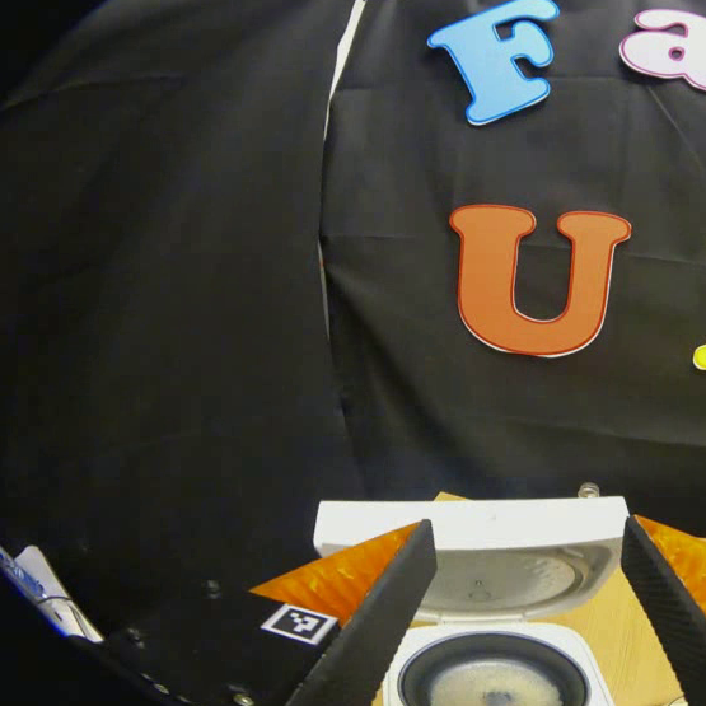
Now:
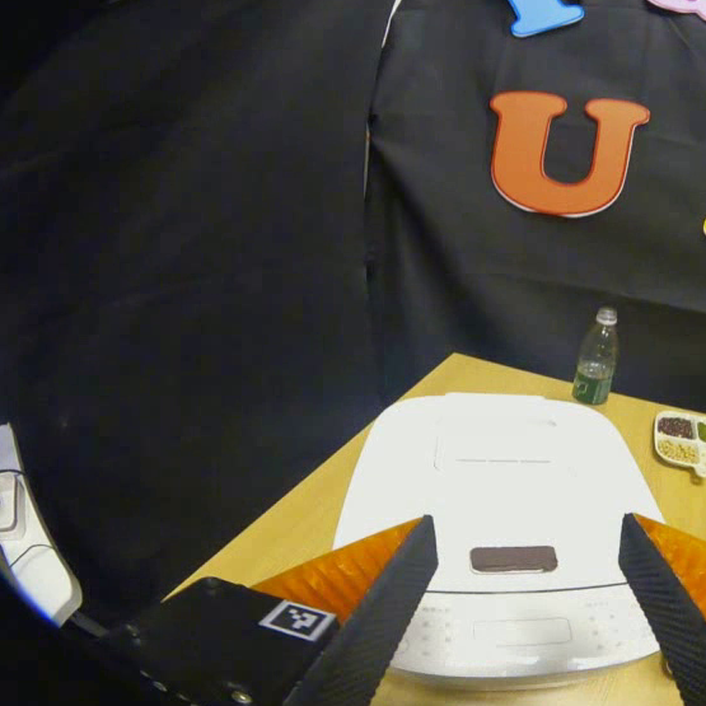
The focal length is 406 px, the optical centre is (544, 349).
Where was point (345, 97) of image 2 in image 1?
[290, 221]
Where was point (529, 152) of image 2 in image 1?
[498, 283]
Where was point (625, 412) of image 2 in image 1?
hidden
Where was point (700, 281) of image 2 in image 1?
[690, 413]
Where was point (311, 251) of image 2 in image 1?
[279, 398]
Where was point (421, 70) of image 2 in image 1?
[371, 181]
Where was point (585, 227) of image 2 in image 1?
[566, 366]
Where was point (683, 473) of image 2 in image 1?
hidden
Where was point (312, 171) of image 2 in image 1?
[266, 313]
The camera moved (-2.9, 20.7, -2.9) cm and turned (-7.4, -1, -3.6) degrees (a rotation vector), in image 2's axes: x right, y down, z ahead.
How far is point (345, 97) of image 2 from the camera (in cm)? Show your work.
In image 1: (290, 221)
Lens distortion: too large to triangulate
Depth by eye ~ 58.1 cm
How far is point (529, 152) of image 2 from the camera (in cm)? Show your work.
In image 1: (498, 283)
Lens distortion: too large to triangulate
Depth by eye ~ 69.4 cm
